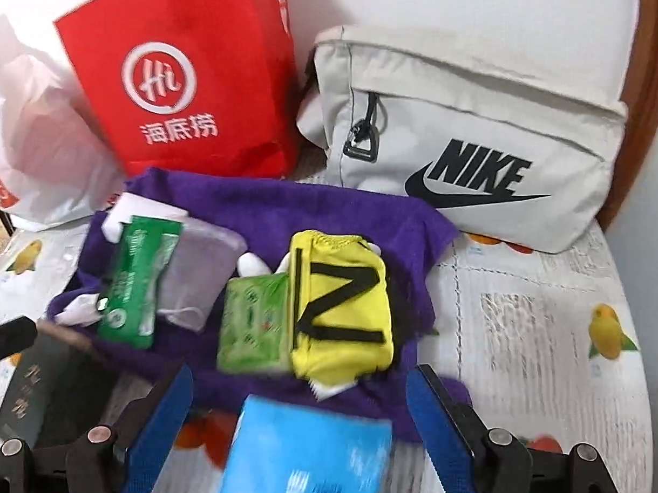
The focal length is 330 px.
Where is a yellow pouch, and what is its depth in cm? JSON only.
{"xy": [339, 301], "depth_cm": 22.4}
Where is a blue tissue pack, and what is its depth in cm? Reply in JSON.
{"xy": [303, 474], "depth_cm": 15.4}
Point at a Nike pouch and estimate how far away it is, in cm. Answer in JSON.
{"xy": [450, 121], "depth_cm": 23.8}
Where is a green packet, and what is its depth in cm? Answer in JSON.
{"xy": [147, 242], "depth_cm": 28.8}
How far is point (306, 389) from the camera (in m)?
0.224
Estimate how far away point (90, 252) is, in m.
0.307
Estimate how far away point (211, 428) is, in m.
0.230
